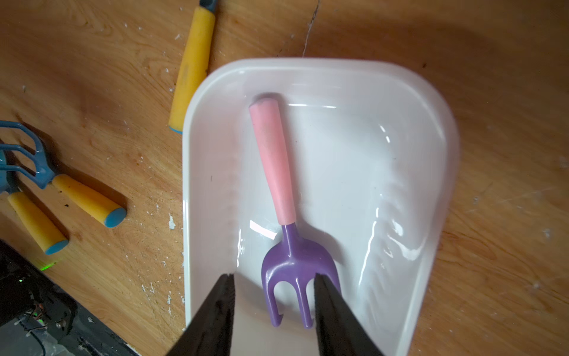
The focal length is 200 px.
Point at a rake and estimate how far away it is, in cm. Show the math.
Pixel: (274, 172)
Endpoints: (263, 98), (310, 328)
Size in pixels = √((310 - 263)² + (328 - 98)²) = 235 px
Real size ≈ 19.9 cm
Distance from the camera = focal length × real size / size in pixels = 200 × 19.9 / 235 = 16.9 cm
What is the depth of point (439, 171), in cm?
10.7
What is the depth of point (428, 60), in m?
0.15
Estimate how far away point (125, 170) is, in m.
0.25
